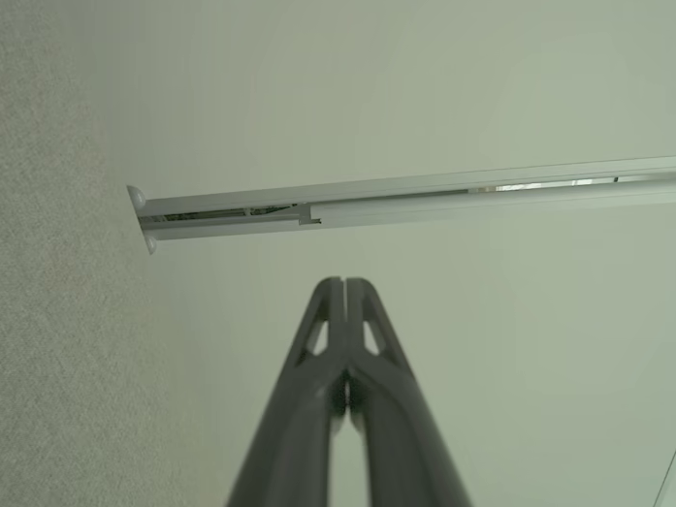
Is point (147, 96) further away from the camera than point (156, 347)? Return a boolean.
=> True
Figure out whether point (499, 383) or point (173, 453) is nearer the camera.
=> point (173, 453)
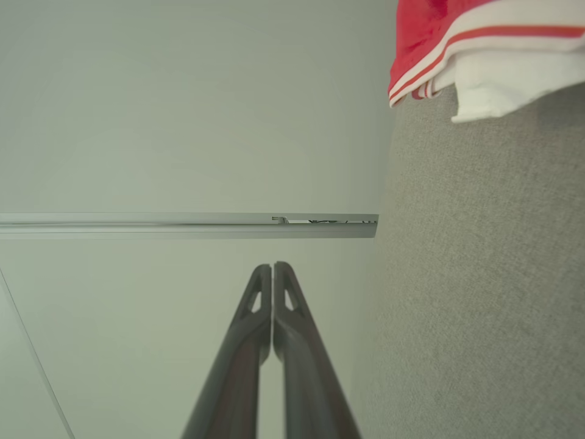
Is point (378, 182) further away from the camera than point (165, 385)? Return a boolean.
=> False
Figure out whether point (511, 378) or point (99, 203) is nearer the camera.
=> point (511, 378)
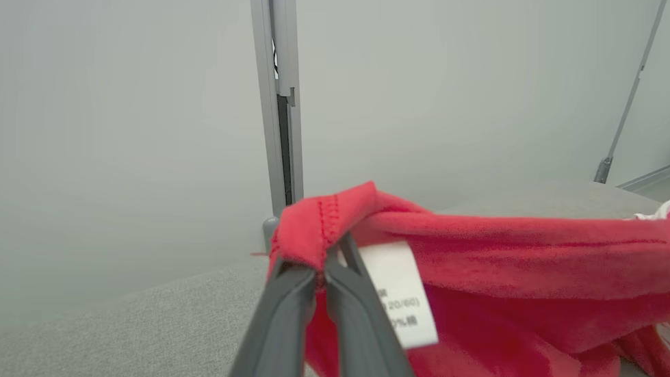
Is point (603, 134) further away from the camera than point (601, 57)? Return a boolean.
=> True
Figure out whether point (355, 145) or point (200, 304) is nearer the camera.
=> point (200, 304)
